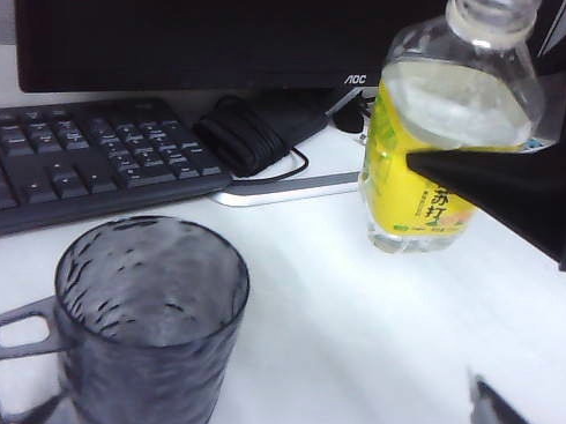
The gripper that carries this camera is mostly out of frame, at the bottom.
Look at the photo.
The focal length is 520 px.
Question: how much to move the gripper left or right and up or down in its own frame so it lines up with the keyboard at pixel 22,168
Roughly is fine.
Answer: Move the gripper 19 centimeters to the left and 8 centimeters down.

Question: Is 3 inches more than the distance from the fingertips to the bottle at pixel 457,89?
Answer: No.

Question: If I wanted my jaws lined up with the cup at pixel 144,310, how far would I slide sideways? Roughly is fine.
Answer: 7 centimeters to the left, roughly.

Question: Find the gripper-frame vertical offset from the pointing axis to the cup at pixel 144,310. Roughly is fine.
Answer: For the arm to point straight at the cup at pixel 144,310, its up/down shift in the gripper frame is 7 centimeters down.

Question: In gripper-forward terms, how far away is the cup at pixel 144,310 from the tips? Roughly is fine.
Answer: 11 centimeters ahead.

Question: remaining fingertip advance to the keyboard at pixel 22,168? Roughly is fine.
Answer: I'd say 25 centimeters.

